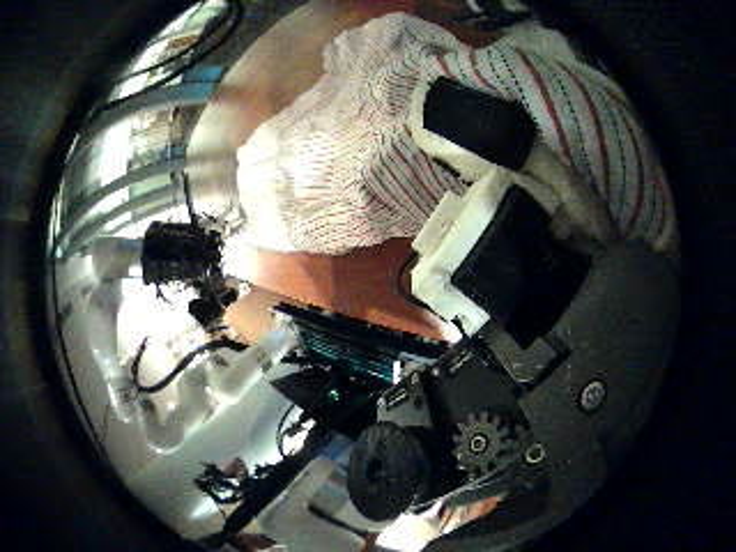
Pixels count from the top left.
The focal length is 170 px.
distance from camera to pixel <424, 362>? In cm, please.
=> 31.2
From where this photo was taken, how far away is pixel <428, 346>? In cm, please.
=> 33.1
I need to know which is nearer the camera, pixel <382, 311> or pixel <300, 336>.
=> pixel <382, 311>
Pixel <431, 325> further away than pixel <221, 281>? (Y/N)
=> N
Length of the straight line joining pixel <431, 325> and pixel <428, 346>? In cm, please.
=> 15.0
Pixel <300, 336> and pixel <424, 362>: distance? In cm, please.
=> 39.6
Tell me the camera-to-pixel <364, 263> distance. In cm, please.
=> 22.9
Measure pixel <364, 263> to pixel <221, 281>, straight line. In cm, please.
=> 29.4
